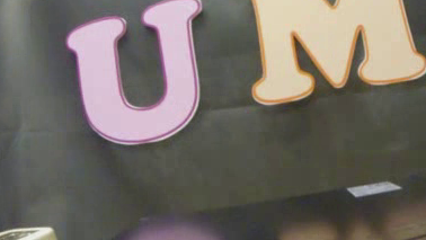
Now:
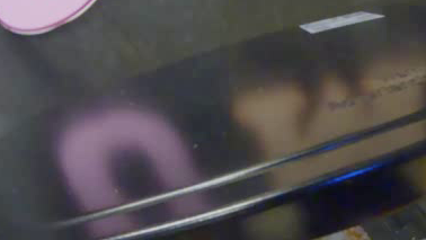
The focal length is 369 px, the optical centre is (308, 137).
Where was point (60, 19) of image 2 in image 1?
[145, 138]
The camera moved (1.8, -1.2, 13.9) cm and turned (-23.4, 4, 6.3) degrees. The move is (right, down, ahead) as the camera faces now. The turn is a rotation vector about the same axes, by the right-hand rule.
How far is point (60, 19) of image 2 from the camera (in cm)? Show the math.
Same point in image 1: (145, 138)
Lens distortion: too large to triangulate
Depth ≈ 45.4 cm
